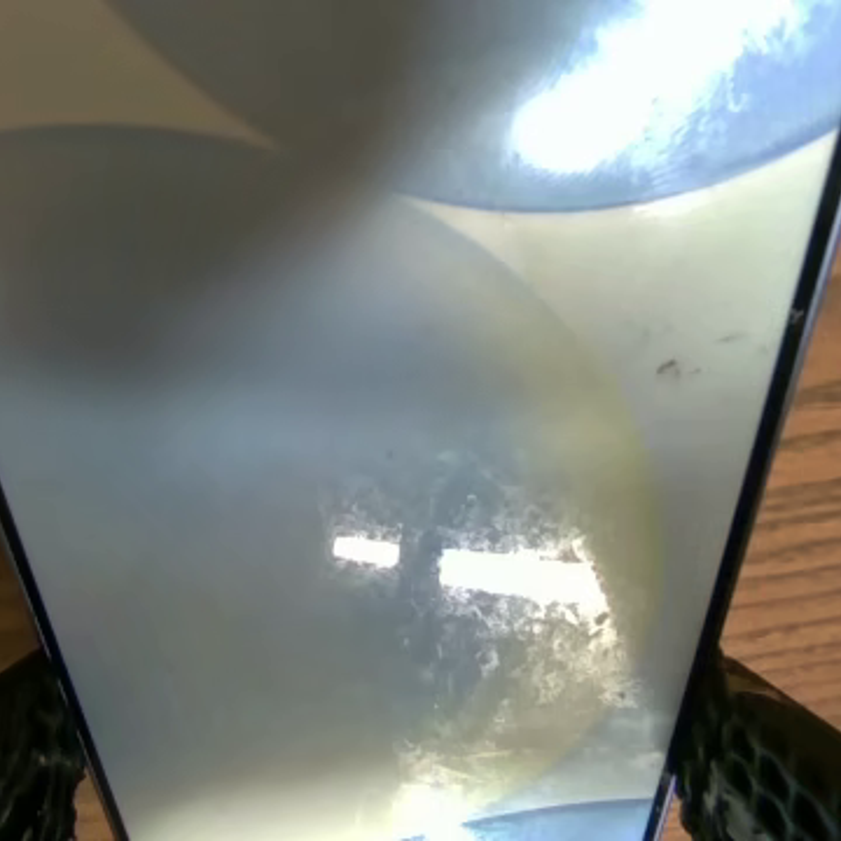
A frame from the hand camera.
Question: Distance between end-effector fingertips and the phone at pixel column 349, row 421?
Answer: Estimated at 4.1cm.

